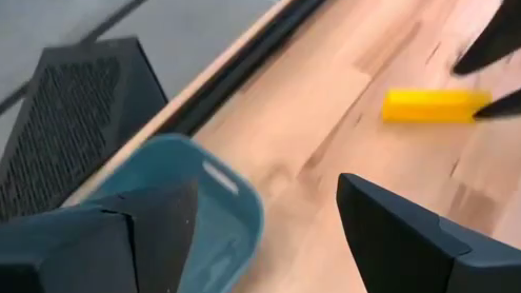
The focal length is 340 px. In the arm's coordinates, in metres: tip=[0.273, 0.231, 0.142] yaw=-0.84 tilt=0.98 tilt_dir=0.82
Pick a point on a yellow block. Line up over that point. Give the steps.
Yellow block: at (443, 105)
Spot straight below the gripper: (280, 289)
Gap right in the picture ~ 0.136 m
Gap up in the picture ~ 0.121 m
Picture right, in the arm's axes = (cos(yaw), sin(yaw)) = (cos(-0.84), sin(-0.84)) = (0.667, -0.745)
Picture up, in the arm's axes = (-sin(yaw), cos(yaw)) = (0.745, 0.667)
Move = gap right * picture right + gap up * picture up = 0.136 * (0.667, -0.745) + 0.121 * (0.745, 0.667) = (0.181, -0.021) m
Target = tip + move = (0.273, 0.231) + (0.181, -0.021) = (0.454, 0.210) m
Distance to move = sqrt(0.181**2 + (-0.021)**2) = 0.182 m
Lined up before the move (within 0.02 m)? 0.182 >= 0.02, so no
